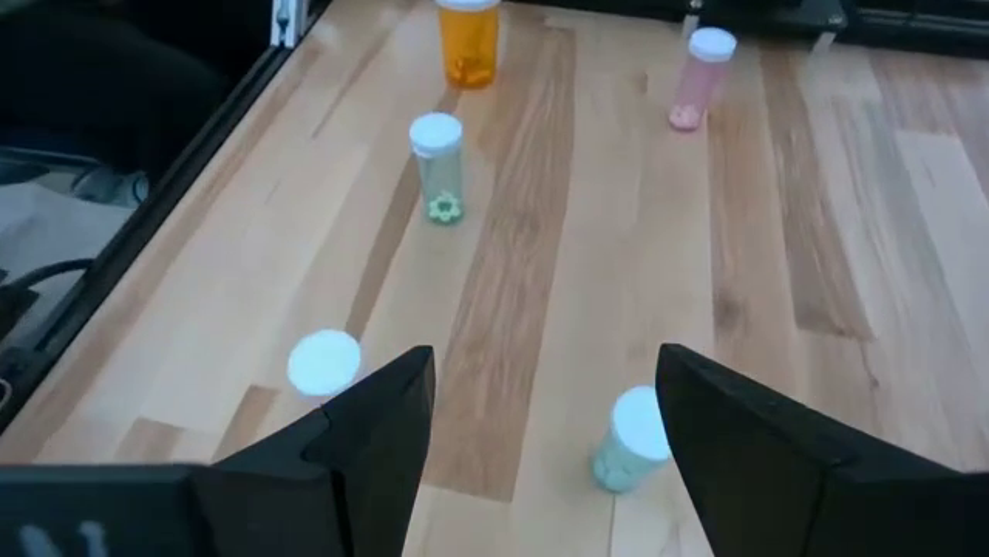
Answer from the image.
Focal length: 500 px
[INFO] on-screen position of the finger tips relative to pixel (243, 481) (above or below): above
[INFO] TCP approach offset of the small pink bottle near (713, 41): 24.0 cm
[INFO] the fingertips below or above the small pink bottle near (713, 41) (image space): below
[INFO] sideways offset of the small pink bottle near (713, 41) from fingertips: right: 11.8 cm
